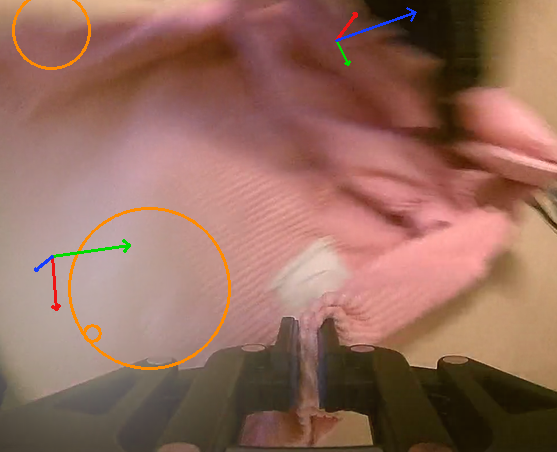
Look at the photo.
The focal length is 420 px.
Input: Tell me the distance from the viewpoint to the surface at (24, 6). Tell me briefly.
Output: Roughly 246 mm from the viewpoint.
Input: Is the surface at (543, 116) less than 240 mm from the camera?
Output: no
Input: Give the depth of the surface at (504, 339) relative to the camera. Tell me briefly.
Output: The camera is 255 mm from the surface at (504, 339).
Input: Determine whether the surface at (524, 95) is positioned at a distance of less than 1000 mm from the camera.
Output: yes
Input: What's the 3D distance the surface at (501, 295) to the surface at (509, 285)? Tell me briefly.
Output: Around 19 mm.
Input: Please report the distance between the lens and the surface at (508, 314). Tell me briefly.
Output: Depth: 272 mm.
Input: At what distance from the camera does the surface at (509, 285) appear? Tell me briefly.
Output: About 293 mm from the camera.
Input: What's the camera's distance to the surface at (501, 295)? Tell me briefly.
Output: It's about 281 mm away.
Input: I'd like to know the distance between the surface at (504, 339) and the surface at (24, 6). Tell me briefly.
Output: They're about 419 mm apart.
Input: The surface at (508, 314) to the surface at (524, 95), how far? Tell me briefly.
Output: About 329 mm apart.
